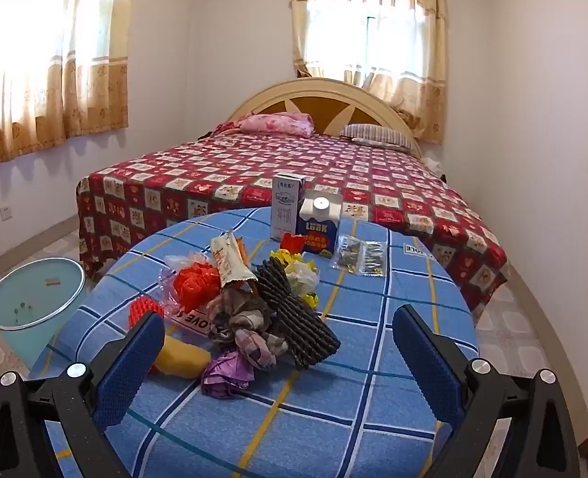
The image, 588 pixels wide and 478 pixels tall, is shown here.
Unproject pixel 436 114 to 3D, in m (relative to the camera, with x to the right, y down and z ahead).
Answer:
(1.346, -1.144, 2.200)

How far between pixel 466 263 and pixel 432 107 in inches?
82.82

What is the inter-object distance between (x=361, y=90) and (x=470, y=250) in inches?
83.59

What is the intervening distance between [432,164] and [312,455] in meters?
2.373

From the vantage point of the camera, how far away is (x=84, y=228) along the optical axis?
1.058 m

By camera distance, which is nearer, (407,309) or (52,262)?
(407,309)

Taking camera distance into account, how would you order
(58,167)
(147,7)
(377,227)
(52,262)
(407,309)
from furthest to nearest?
(147,7)
(58,167)
(377,227)
(52,262)
(407,309)

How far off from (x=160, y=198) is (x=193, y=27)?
2.717 m

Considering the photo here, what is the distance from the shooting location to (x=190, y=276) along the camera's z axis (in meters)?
0.293

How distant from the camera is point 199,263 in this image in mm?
351

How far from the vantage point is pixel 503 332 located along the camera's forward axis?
111.8 centimetres

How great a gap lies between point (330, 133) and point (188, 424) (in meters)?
2.628

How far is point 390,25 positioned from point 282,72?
1.185m

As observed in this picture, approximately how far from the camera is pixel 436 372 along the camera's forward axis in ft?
0.243

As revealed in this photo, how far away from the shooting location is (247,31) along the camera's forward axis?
7.477ft

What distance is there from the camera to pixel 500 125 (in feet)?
5.758

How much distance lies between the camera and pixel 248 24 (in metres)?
2.244

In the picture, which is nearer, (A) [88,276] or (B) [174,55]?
(A) [88,276]

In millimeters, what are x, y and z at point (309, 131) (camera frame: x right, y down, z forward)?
(132, -886, 2199)

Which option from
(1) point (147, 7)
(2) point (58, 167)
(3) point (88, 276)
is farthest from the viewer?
(1) point (147, 7)

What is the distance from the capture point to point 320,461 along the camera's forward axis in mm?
179

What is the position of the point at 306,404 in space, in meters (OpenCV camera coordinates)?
(0.014, 0.159, 0.237)

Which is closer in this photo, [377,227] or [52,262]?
[52,262]
